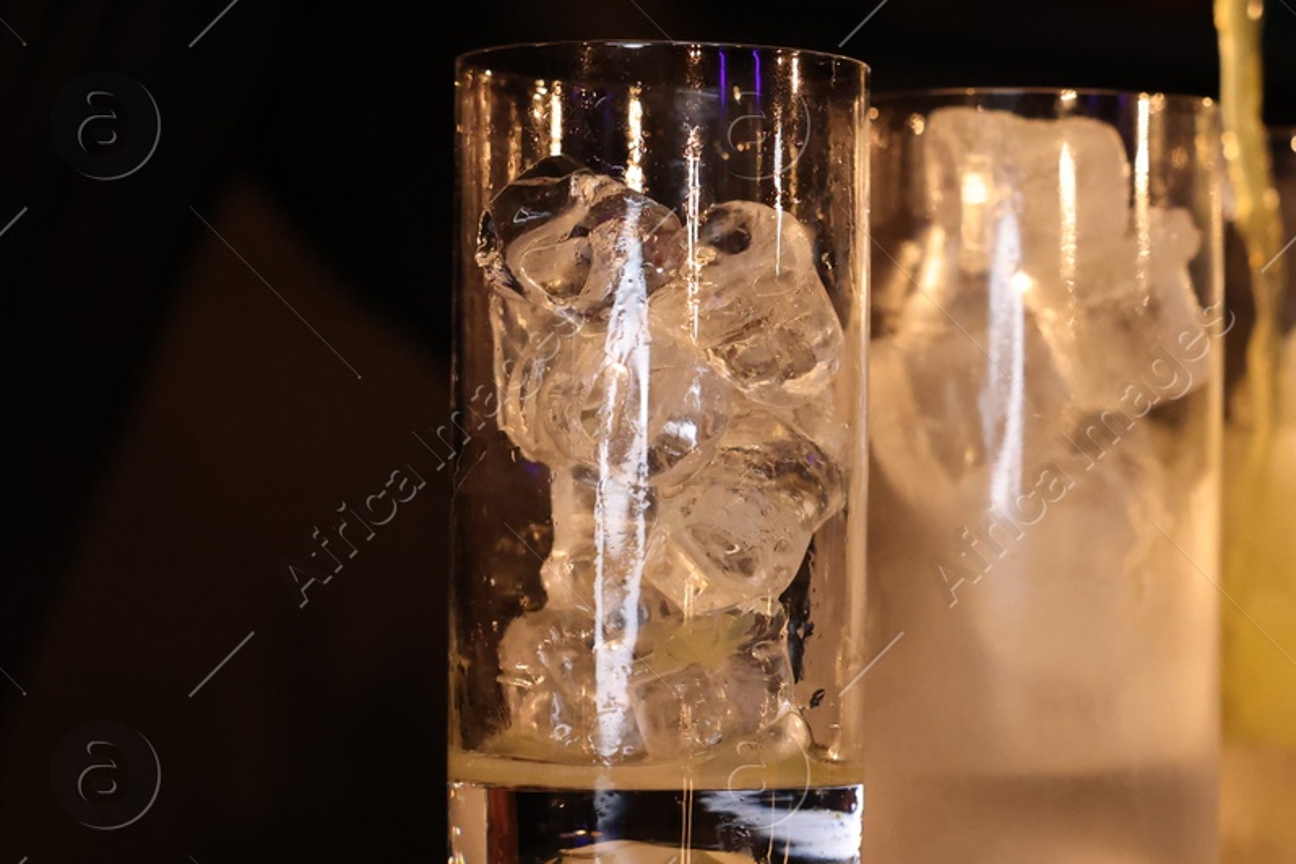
Which is closer to where the photo was taken from, the spot at (242, 455) or the glass filled with ice cube @ (660, 502)? Use a full sentence.
Answer: Comparing the spot at (242, 455) with the glass filled with ice cube @ (660, 502), the nearer to the camera is the glass filled with ice cube @ (660, 502).
How far does the camera sit from the glass rim @ (509, 52)? Use a full sentence.
Answer: The distance between the lens and the glass rim @ (509, 52) is 24.4 in.
Judging from the image, how far is the glass filled with ice cube @ (660, 502) from the spot at (780, 265)? Use a full sentence.
Answer: The distance of the glass filled with ice cube @ (660, 502) from the spot at (780, 265) is about 1.7 in.
Report the depth value at the spot at (780, 265). Use a full sentence.
Answer: From the lens, the spot at (780, 265) is about 24.2 in away.
What's the range from the camera to the spot at (1105, 252)? Use a full sentence.
Answer: From the lens, the spot at (1105, 252) is about 26.3 in away.
